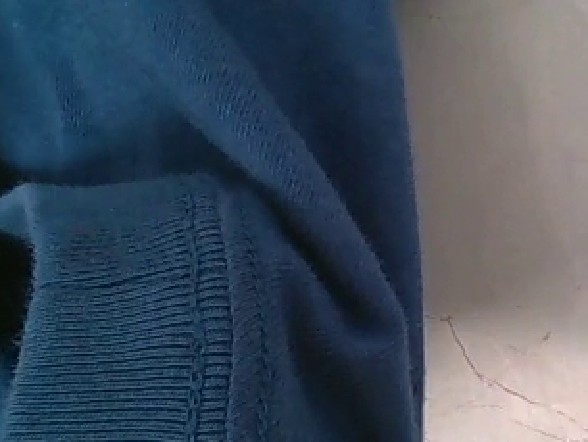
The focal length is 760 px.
In the real scene, the surface at column 187, row 268 and the surface at column 258, row 133 are separated by 2.3 cm, point to point.
Looking at the surface at column 402, row 239 and the surface at column 233, row 335, the one further back is the surface at column 402, row 239.
Between the surface at column 187, row 268 and the surface at column 562, row 441, the one more in the foreground is the surface at column 187, row 268.
The estimated depth of the surface at column 97, row 333 from the camera is 8.8 cm.
In this image, the depth of the surface at column 331, row 385 is roughly 9.4 cm.
Seen from the camera, the surface at column 258, row 133 lies at a depth of 10.2 cm.
Going straight from the surface at column 562, row 441 to the surface at column 402, row 239 covers 8.2 cm.
